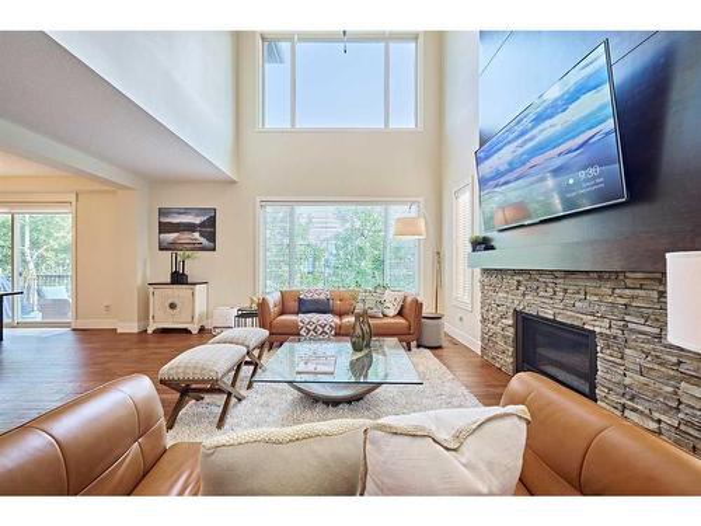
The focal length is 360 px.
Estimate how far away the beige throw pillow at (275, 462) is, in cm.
71.7
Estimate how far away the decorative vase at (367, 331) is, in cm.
307.2
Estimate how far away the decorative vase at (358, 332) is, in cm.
305.3
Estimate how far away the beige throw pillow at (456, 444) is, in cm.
71.1
